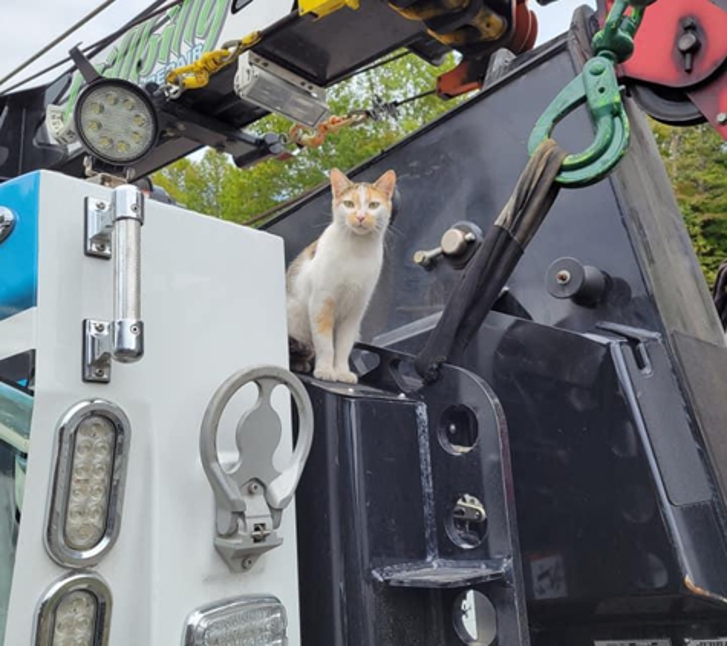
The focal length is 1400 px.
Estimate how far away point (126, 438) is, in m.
1.576
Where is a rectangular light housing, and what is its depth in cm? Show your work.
Location: (88, 482)
Edges: (75, 565), (100, 400)
Span in pixels = sqrt((100 - 75)^2 + (565 - 400)^2) = 167 px
Actual span: about 18.4 cm
Depth = focal length * actual span / span in pixels = 1400 * 18.4 / 167 = 154.3 cm
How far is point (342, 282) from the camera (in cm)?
230.9
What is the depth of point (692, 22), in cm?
220.4
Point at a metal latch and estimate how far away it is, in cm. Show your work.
Location: (254, 467)
Edges: (239, 571), (267, 366)
Span in pixels = sqrt((267 - 239)^2 + (571 - 366)^2) = 207 px
Actual span: about 24.3 cm
Depth = focal length * actual span / span in pixels = 1400 * 24.3 / 207 = 164.3 cm
